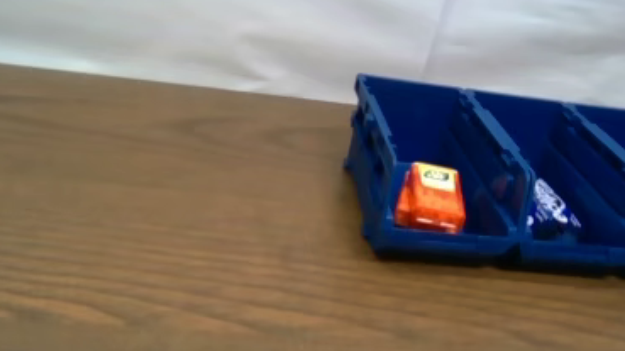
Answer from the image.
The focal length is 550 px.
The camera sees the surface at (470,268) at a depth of 41.3 centimeters.
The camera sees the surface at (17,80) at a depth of 54.4 centimeters.
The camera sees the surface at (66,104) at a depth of 52.2 centimeters.
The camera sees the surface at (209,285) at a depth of 34.7 centimeters.
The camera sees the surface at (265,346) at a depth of 31.4 centimeters.
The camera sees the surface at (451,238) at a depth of 38.4 centimeters.
